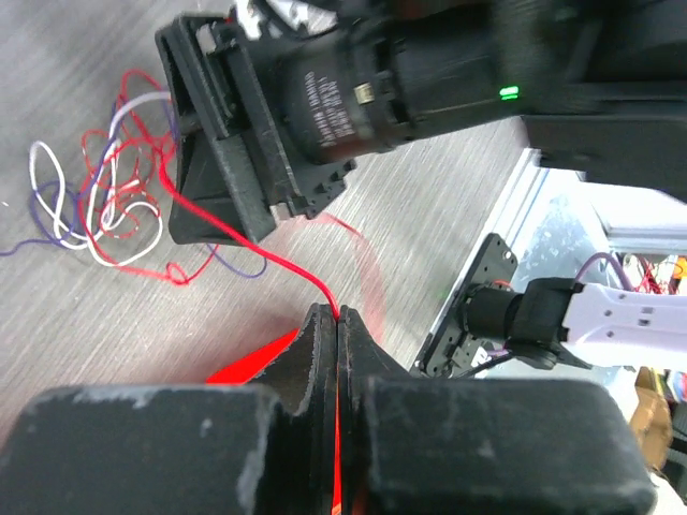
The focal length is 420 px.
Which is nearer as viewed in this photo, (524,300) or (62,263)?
(62,263)

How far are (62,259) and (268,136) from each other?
18.5 centimetres

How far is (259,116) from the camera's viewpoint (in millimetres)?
180

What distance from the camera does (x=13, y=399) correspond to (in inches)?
10.39

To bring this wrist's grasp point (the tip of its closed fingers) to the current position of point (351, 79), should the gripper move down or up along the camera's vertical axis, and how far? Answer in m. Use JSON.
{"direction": "up", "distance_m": 0.090}

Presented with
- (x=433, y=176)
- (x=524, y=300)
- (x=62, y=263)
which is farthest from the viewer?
(x=433, y=176)

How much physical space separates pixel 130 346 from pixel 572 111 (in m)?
0.303

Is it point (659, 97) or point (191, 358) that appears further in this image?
point (191, 358)

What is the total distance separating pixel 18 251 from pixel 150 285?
8.1cm

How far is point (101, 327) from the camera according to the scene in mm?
290

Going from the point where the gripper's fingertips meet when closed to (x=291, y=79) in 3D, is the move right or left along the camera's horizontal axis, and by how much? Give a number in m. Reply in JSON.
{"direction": "left", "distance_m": 0.020}

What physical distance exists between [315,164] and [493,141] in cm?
38.9

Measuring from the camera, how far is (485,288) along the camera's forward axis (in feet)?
1.640

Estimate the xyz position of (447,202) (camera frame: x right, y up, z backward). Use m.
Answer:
(0.118, 0.066, -0.483)

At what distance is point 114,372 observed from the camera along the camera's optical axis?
0.297 metres

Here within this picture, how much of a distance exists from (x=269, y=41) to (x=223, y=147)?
2.04 inches

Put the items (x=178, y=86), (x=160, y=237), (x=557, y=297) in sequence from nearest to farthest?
(x=178, y=86) → (x=160, y=237) → (x=557, y=297)

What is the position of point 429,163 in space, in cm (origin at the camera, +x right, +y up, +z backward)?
(9.4, 10.6, -46.2)

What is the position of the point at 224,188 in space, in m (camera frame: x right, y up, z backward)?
(-0.061, 0.036, -0.213)

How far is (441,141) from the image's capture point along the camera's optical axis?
47.1 cm

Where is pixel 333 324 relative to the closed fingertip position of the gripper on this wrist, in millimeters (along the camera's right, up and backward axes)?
(0, 0, 33)

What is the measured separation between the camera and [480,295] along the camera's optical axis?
0.488 meters

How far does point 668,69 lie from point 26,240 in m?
0.325

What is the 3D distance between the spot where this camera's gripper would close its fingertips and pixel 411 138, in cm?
8.5

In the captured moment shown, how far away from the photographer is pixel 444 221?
48.4cm

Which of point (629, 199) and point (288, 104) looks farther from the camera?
point (629, 199)

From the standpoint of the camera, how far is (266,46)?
183mm
